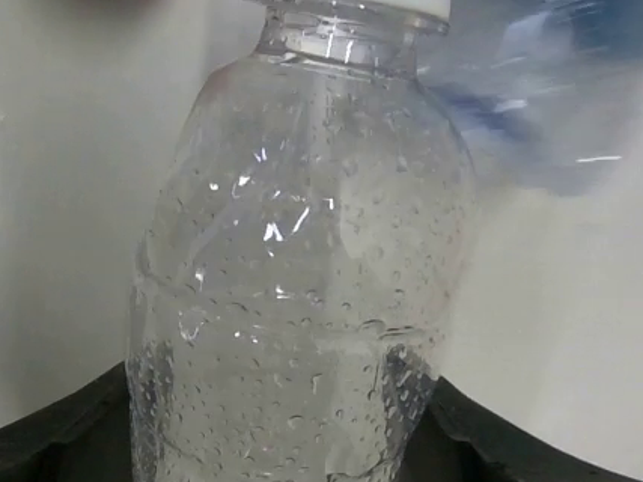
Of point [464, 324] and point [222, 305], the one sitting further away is point [464, 324].
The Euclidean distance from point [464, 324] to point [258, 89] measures 0.127 m.
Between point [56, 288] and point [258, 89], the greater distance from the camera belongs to point [56, 288].
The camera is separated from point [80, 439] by 0.084 m.
